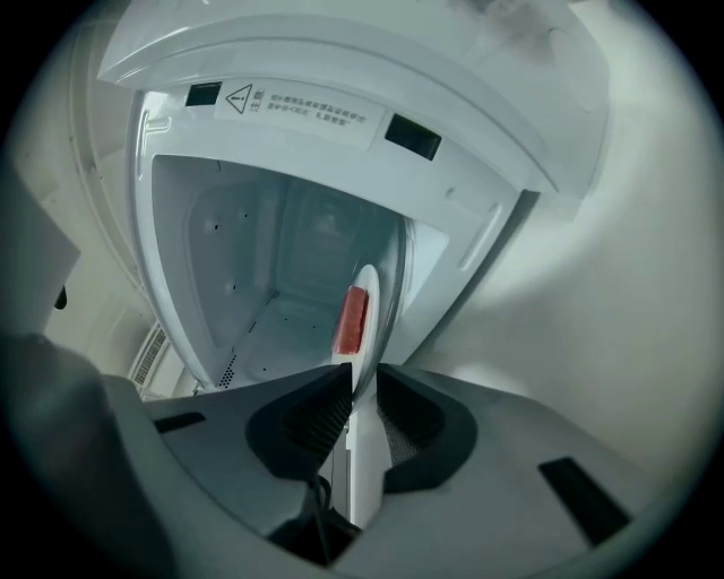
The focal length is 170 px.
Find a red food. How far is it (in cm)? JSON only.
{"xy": [351, 322], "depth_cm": 14.6}
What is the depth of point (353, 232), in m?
0.313
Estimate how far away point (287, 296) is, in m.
0.383
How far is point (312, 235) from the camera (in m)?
0.312
